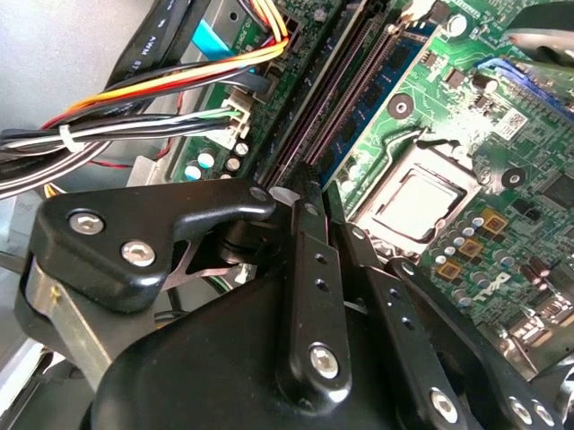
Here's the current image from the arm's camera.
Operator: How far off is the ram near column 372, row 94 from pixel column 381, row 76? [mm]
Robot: They're about 9 mm apart.
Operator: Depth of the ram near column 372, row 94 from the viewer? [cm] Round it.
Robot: The ram near column 372, row 94 sits about 15 cm away.
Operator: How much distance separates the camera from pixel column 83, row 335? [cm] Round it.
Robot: Around 7 cm.
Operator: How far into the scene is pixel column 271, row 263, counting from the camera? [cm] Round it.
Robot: Roughly 12 cm from the viewpoint.
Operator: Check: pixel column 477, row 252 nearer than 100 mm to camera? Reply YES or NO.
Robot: NO.
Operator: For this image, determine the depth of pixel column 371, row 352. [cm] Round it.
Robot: Pixel column 371, row 352 sits about 8 cm away.
